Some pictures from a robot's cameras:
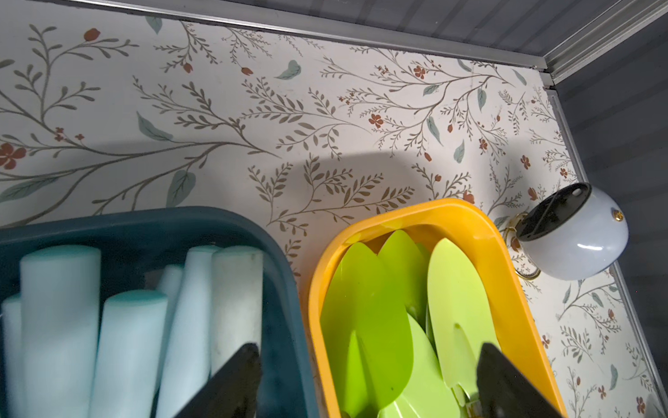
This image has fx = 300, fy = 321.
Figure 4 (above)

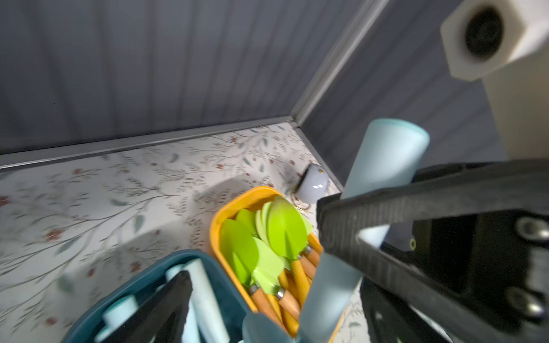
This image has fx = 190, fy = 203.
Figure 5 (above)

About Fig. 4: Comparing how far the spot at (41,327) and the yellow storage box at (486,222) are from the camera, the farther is the yellow storage box at (486,222).
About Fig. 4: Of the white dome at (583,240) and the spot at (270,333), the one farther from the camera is the white dome at (583,240).
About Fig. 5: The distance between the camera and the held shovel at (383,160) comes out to 0.071m.
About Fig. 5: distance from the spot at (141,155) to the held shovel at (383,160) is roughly 0.410m
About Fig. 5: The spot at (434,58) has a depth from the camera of 0.432m.
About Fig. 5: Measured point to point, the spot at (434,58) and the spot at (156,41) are 0.558m apart.
